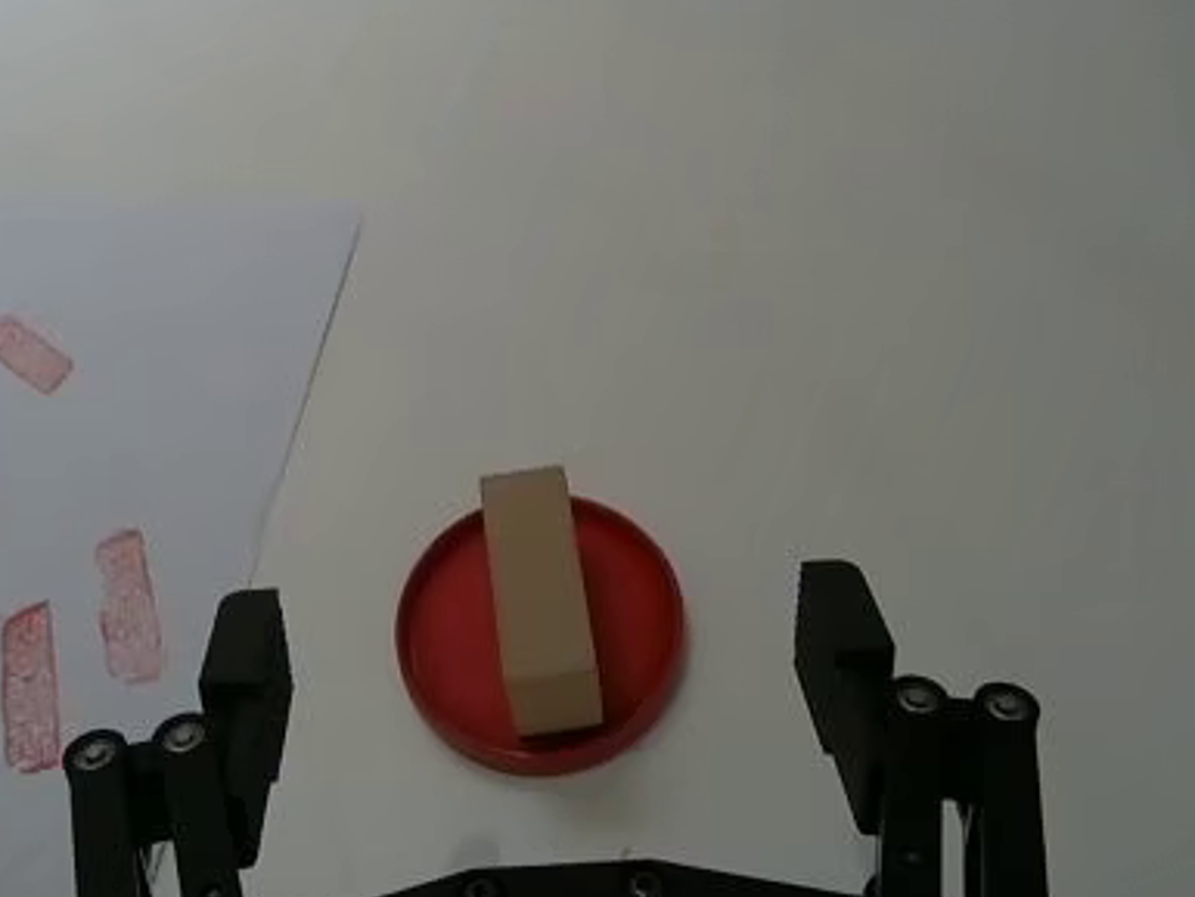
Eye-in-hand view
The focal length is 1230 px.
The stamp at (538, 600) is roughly 1.7 cm across.
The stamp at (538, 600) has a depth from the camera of 23.8 cm.
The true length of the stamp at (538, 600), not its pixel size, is 5.3 cm.
